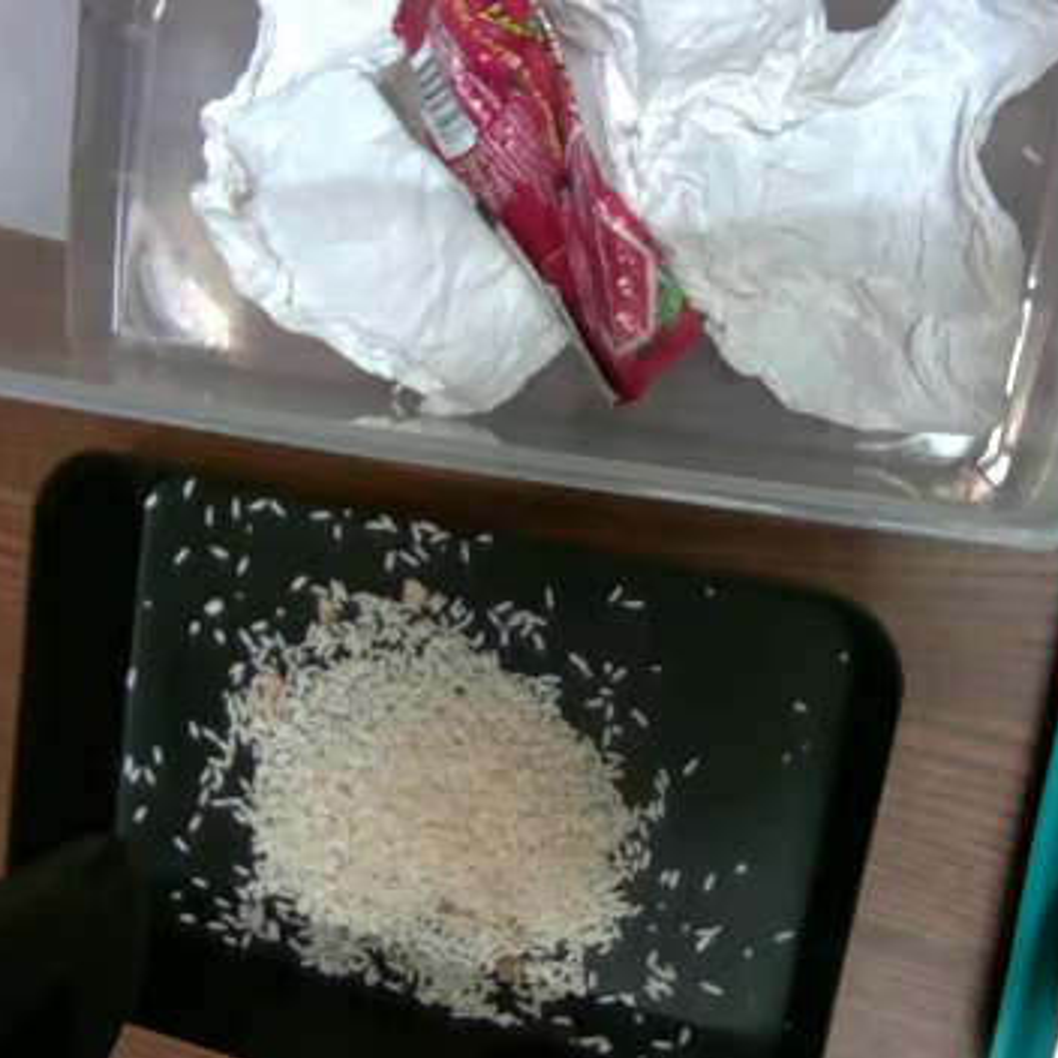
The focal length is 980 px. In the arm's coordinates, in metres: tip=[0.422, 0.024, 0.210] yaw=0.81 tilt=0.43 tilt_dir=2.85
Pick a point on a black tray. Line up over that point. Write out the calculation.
Black tray: pixel (755, 647)
Spot straight below the gripper: (748, 602)
Offset right in the picture ≈ 0.002 m
Offset up in the picture ≈ -0.014 m
Picture right, in the arm's axes = (cos(yaw), sin(yaw)) = (cos(0.81), sin(0.81)) = (0.689, 0.724)
Picture up, in the arm's axes = (-sin(yaw), cos(yaw)) = (-0.724, 0.689)
Move = offset right × picture right + offset up × picture up = 0.002 × (0.689, 0.724) + (-0.014) × (-0.724, 0.689) = (0.012, -0.008) m
Goal = tip + move = (0.422, 0.024) + (0.012, -0.008) = (0.434, 0.016) m
Distance to move = √(0.012² + (-0.008)²) = 0.014 m
Lined up before moving (within 0.02 m)? 0.014 < 0.02, so yes
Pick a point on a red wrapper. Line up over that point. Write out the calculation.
Red wrapper: pixel (482, 49)
Spot straight below the gripper: (748, 602)
Offset right in the picture ≈ -0.074 m
Offset up in the picture ≈ 0.155 m
Picture right, in the arm's axes = (cos(yaw), sin(yaw)) = (cos(0.81), sin(0.81)) = (0.689, 0.724)
Picture up, in the arm's axes = (-sin(yaw), cos(yaw)) = (-0.724, 0.689)
Move = offset right × picture right + offset up × picture up = -0.074 × (0.689, 0.724) + 0.155 × (-0.724, 0.689) = (-0.163, 0.053) m
Goal = tip + move = (0.422, 0.024) + (-0.163, 0.053) = (0.259, 0.077) m
Distance to move = √((-0.163)² + 0.053²) = 0.171 m
Lined up before moving (within 0.02 m)? 0.171 ≥ 0.02, so no
